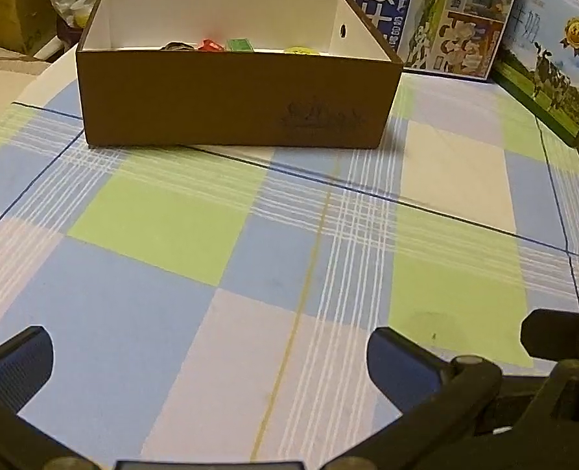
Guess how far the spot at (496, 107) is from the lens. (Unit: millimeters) 710
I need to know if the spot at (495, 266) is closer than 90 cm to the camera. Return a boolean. true
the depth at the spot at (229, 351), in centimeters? 35.8
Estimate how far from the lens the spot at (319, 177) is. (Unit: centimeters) 52.3
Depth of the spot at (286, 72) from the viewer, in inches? 18.5
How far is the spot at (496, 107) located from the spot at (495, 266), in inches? 13.9
